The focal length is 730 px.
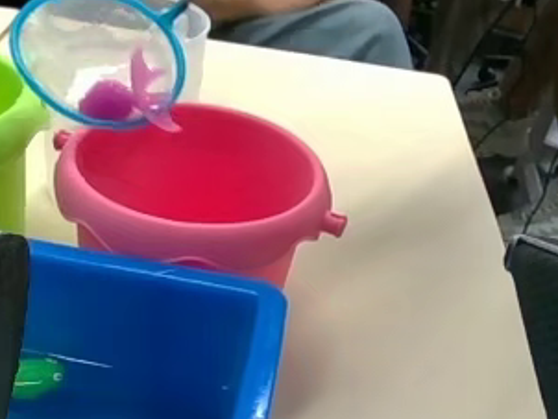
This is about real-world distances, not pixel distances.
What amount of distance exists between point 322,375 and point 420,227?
15.7 centimetres

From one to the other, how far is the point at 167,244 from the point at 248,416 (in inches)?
3.19

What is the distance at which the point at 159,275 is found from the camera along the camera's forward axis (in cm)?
25.9

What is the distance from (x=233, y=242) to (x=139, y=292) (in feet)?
0.13

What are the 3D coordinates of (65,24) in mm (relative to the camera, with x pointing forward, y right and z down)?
(367, -108, -92)

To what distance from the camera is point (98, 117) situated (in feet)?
1.09

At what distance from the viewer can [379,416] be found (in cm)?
32.1

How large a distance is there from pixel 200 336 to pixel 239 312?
0.062 feet

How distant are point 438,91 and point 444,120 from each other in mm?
68

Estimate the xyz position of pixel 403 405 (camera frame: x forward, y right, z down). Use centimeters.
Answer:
(32.9, 5.6, 8.9)

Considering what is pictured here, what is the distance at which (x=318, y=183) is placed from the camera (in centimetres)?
30.9

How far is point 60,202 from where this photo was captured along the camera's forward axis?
28.7 cm

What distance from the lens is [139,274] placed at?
0.26 m

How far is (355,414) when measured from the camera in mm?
320

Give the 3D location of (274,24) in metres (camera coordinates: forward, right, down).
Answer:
(1.016, -0.011, -0.249)

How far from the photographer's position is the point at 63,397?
283 mm

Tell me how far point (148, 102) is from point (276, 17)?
27.80 inches

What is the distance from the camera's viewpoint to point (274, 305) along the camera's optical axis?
0.832ft
